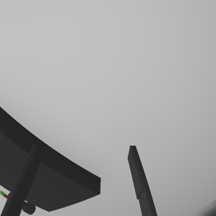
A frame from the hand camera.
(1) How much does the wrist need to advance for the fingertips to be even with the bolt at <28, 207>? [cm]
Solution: 1.5 cm.
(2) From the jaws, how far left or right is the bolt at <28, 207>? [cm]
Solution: Left 12.0 cm.
